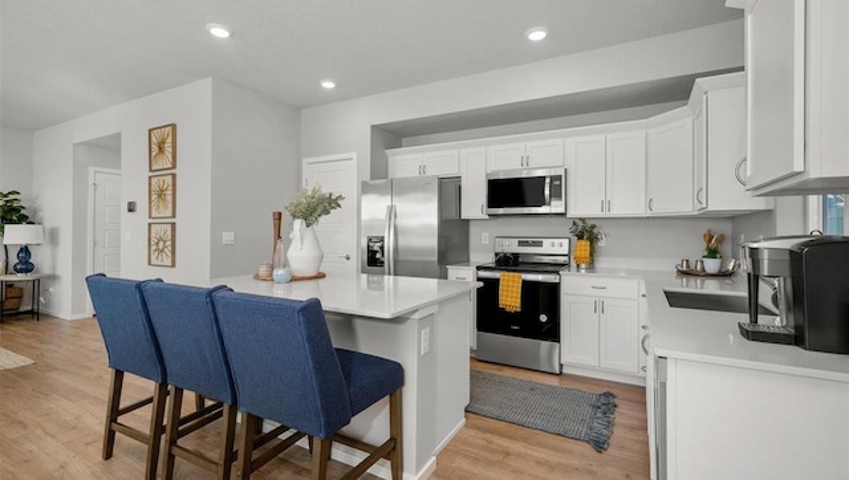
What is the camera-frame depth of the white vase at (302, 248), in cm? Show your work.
Edges: (304, 220), (294, 276)
Real size across the view ≈ 36.6 cm
Apparent size = √((304 − 294)² + (276 − 220)²) = 57 px
Focal length ≈ 400 px
Distance = focal length × real size ÷ apparent size = 400 × 36.6 ÷ 57 = 256.8 cm
